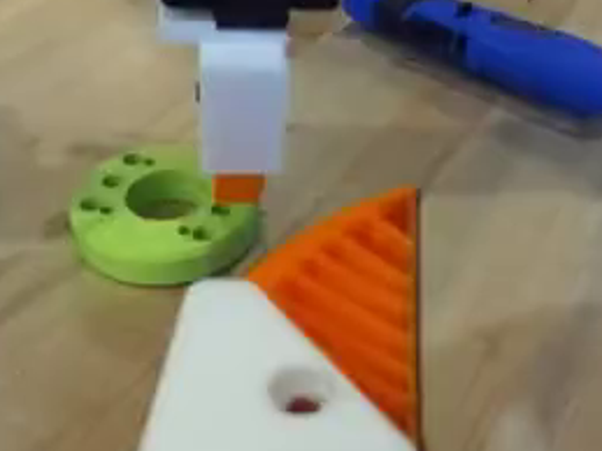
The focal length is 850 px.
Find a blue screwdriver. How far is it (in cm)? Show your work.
Position in the image: (559, 70)
Edges: (491, 82), (513, 16)
Size in the image = sqrt((513 - 491)^2 + (82 - 16)^2) = 70 px
Real size ≈ 4.4 cm
Distance = focal length * real size / size in the image = 850 * 4.4 / 70 = 53.4 cm
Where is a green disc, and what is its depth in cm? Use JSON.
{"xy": [161, 238], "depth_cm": 38.4}
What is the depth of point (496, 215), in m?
0.452
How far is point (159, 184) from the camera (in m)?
0.425
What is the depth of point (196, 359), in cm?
13.6
